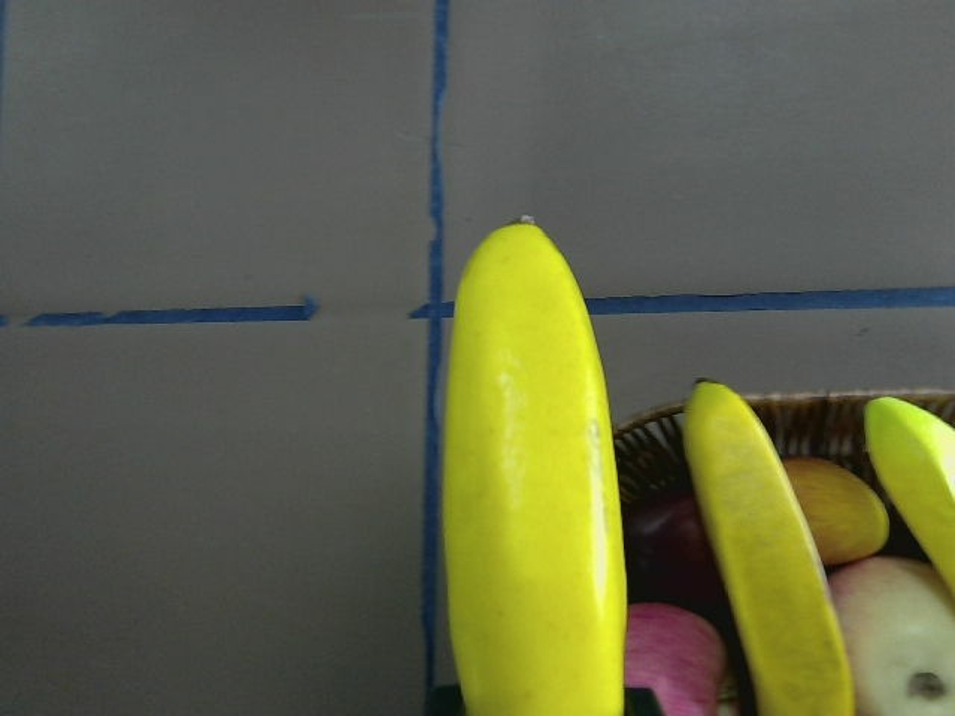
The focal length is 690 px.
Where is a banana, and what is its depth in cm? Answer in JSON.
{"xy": [531, 500], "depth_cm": 13.6}
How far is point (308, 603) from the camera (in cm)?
45.3
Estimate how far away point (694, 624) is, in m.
0.321
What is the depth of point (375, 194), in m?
0.461
